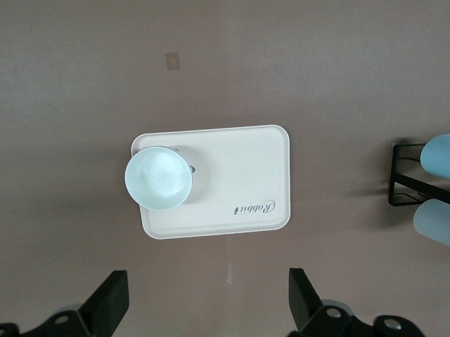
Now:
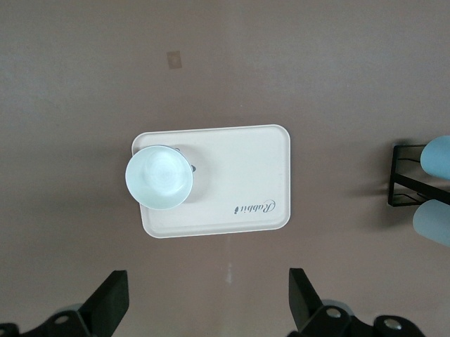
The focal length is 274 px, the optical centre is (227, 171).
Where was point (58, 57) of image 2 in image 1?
[57, 60]
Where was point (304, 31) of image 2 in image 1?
[302, 31]
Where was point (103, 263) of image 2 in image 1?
[103, 264]
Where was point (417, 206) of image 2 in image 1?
[417, 206]
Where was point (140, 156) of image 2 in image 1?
[140, 158]
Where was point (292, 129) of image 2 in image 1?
[291, 129]
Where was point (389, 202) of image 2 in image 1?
[389, 202]
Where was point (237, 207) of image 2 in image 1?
[237, 208]
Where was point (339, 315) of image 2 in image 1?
on the gripper
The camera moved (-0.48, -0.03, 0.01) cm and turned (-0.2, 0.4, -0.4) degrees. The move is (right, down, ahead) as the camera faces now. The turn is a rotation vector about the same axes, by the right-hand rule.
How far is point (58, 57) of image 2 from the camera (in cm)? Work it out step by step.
Same point in image 1: (57, 60)
Lens distortion: small
Corrected for the turn = (57, 60) rotated by (0.2, -0.4, 0.4) degrees = (55, 57)
Shift in x = 55 - 58 = -3 px, too small to triangulate
Depth by eye ≈ 48.1 cm
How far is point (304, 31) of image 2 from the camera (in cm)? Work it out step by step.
Same point in image 1: (302, 31)
Lens distortion: small
Corrected for the turn = (302, 31) rotated by (0.2, -0.4, 0.4) degrees = (301, 31)
Shift in x = 301 - 304 = -3 px, too small to triangulate
Depth by eye ≈ 49.4 cm
